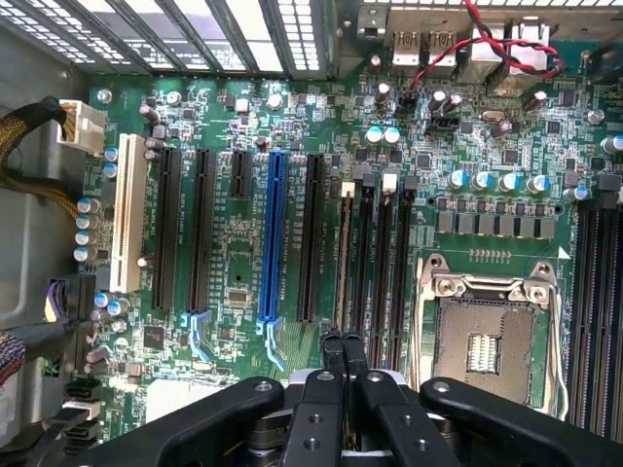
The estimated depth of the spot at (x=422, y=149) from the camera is 8.1 in.
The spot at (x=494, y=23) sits 6.9 in from the camera.
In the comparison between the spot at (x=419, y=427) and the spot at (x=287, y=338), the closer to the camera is the spot at (x=419, y=427).
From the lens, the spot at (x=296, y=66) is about 7.7 in away.
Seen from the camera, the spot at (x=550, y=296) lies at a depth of 7.8 in.
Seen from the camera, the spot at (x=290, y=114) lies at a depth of 8.4 in.
